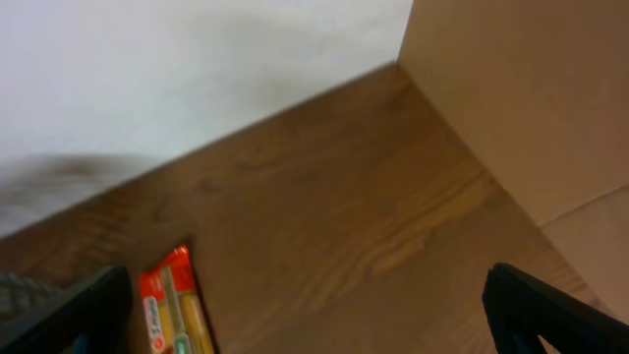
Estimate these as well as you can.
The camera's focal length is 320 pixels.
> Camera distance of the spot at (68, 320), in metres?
Somewhere near 0.07 m.
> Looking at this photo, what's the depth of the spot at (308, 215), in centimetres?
The spot at (308, 215) sits about 54 cm away.
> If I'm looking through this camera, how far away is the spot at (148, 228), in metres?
Approximately 0.55 m.
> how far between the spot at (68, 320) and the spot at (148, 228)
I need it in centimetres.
Just about 54 cm.
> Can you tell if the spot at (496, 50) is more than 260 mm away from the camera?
Yes
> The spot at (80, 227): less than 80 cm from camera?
Yes
